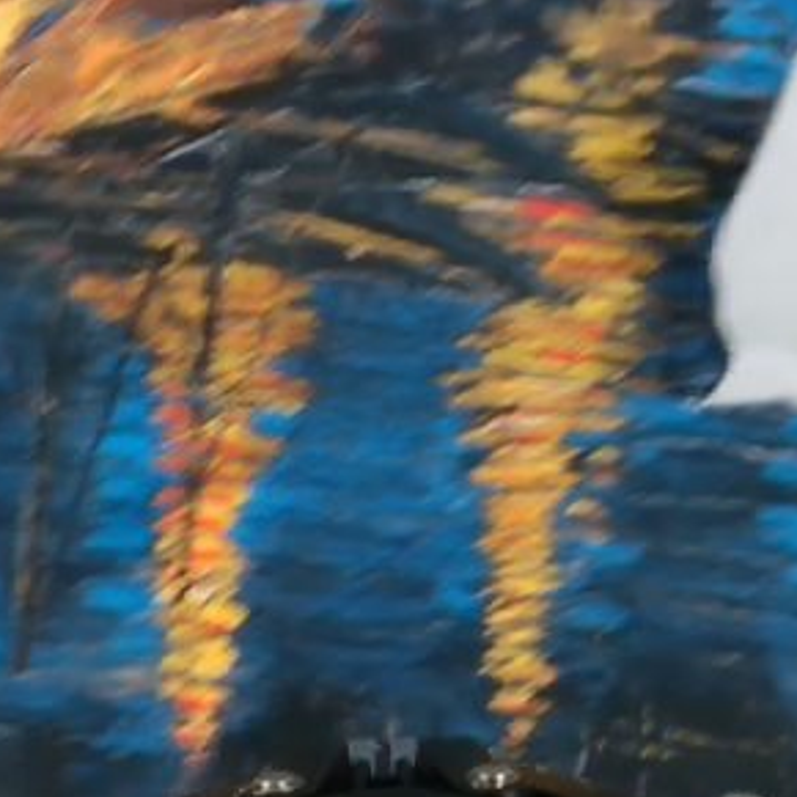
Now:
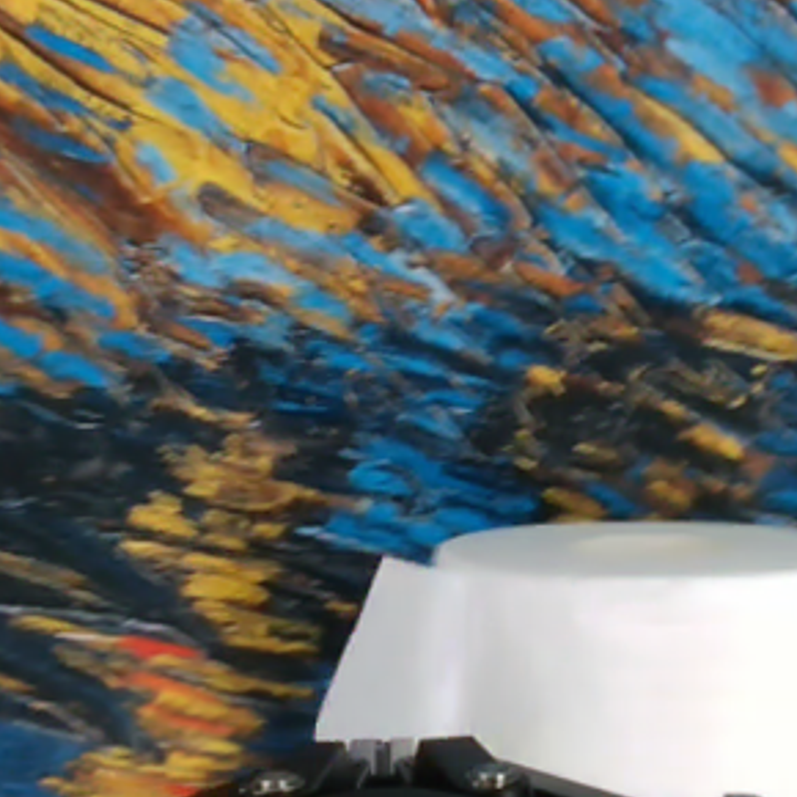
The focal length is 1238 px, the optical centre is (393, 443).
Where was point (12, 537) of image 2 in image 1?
[414, 117]
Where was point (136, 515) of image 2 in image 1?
[524, 84]
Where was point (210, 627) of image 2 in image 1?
[599, 186]
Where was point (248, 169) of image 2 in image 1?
out of view
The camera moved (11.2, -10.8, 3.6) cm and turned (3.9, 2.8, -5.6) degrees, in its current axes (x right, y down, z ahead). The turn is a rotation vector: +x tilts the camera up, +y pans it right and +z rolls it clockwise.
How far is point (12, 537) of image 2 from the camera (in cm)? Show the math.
In image 1: (414, 117)
Lens distortion: small
Corrected for the turn = (414, 117) rotated by (-3.9, -2.8, 5.6) degrees = (381, 206)
Parallax in x = 381 - 12 = 369 px
Pixels from centre = 381 - 393 = -12 px
Depth = (focal length * move right - pixels from centre * move ahead) / parallax = (1238 * 11.2 - (-12) * 3.6) / 369 = (13865.6 - (-43.2)) / 369 = 13908.8 / 369 = 37.7 cm
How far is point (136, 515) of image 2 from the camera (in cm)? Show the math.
In image 1: (524, 84)
Lens distortion: small
Corrected for the turn = (524, 84) rotated by (-3.9, -2.8, 5.6) degrees = (491, 186)
Parallax in x = 491 - 136 = 355 px
Pixels from centre = 491 - 393 = 98 px
Depth = (focal length * move right - pixels from centre * move ahead) / parallax = (1238 * 11.2 - 98 * 3.6) / 355 = (13865.6 - 352.8) / 355 = 13512.8 / 355 = 38.1 cm
